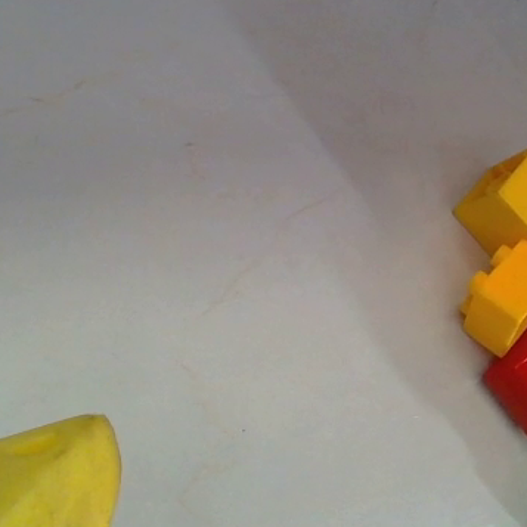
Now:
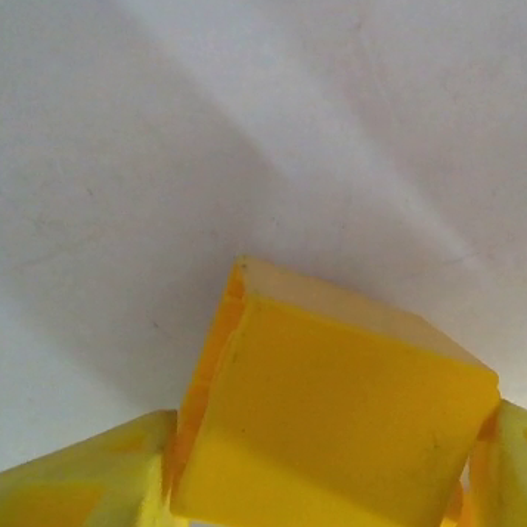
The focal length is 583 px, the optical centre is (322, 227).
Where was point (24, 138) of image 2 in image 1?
[277, 44]
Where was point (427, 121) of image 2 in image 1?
[446, 85]
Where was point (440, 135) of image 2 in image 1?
[452, 92]
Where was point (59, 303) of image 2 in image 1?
[280, 119]
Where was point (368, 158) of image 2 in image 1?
[421, 94]
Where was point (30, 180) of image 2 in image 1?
[276, 62]
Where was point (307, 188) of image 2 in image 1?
[395, 99]
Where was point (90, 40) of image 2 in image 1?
[311, 14]
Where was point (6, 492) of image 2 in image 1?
on the gripper
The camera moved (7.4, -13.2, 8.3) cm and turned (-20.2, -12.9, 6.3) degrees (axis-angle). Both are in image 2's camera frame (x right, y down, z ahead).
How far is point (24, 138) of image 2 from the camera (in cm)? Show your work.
In image 1: (277, 44)
Lens distortion: small
Corrected for the turn = (277, 44) rotated by (20.2, 12.9, -6.3) degrees = (377, -224)
Shift in y = -224 - 138 = -362 px
Pixels from centre = -224 - 227 = -451 px
Depth = (focal length * move down - pixels from centre * move ahead) / shift = (583 * (-13.2) - (-451) * 8.3) / (-362) = (-7695.6 - (-3743.3)) / (-362) = -3952.3 / (-362) = 10.9 cm
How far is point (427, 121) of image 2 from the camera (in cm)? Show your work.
In image 1: (446, 85)
Lens distortion: small
Corrected for the turn = (446, 85) rotated by (20.2, 12.9, -6.3) degrees = (597, -216)
Shift in y = -216 - 121 = -337 px
Pixels from centre = -216 - 227 = -443 px
Depth = (focal length * move down - pixels from centre * move ahead) / shift = (583 * (-13.2) - (-443) * 8.3) / (-337) = (-7695.6 - (-3676.9)) / (-337) = -4018.7 / (-337) = 11.9 cm
